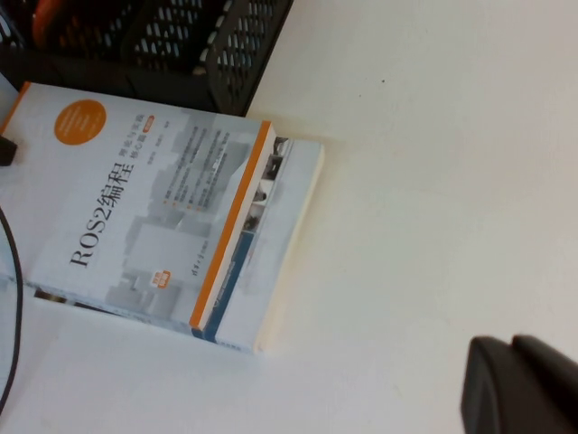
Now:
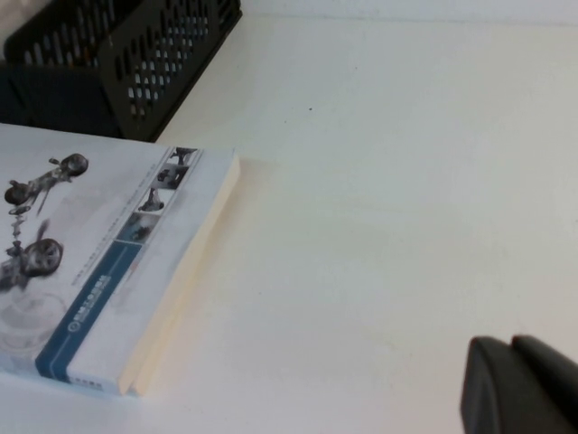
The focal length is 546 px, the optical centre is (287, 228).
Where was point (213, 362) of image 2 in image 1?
[313, 325]
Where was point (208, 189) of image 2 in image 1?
[301, 181]
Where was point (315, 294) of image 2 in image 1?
[388, 271]
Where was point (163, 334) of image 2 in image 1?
[275, 304]
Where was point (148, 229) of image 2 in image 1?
[257, 218]
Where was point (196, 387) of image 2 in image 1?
[302, 344]
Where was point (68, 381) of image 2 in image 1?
[215, 342]
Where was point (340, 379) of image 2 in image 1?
[408, 343]
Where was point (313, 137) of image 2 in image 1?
[385, 113]
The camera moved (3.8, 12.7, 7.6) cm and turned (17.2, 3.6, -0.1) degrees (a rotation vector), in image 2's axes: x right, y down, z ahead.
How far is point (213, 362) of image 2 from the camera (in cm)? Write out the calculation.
Same point in image 1: (313, 325)
Lens distortion: small
With the camera's turn undone = (313, 325) rotated by (-17.2, -3.6, 0.1) degrees = (279, 509)
Parallax in y = 509 − 362 = 147 px
Pixels from centre = 509 − 228 = 281 px
Depth = (focal length × move down − pixels from centre × move ahead) / parallax = (546 × 12.7 − 281 × 7.6) / 147 = (6934.2 − 2135.6) / 147 = 4798.6 / 147 = 32.6 cm
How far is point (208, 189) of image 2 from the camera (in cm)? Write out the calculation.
Same point in image 1: (301, 181)
Lens distortion: small
With the camera's turn undone = (301, 181) rotated by (-17.2, -3.6, 0.1) degrees = (266, 347)
Parallax in y = 347 − 189 = 158 px
Pixels from centre = 347 − 228 = 119 px
Depth = (focal length × move down − pixels from centre × move ahead) / parallax = (546 × 12.7 − 119 × 7.6) / 158 = (6934.2 − 904.4) / 158 = 6029.8 / 158 = 38.2 cm
